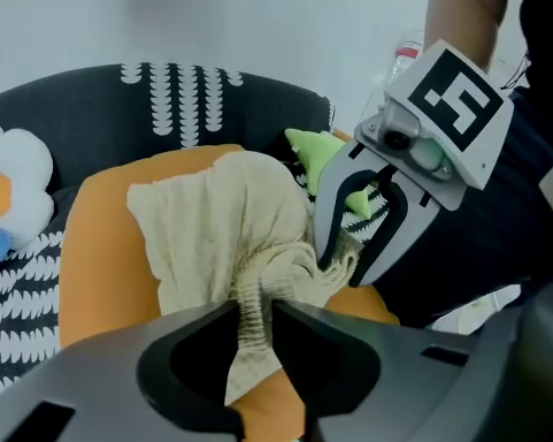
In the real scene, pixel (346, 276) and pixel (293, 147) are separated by 49.4 centimeters, point to point.
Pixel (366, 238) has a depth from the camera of 46.8 centimeters.
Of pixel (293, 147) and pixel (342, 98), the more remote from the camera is pixel (342, 98).
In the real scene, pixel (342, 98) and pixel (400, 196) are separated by 86.4 centimeters, point to point.
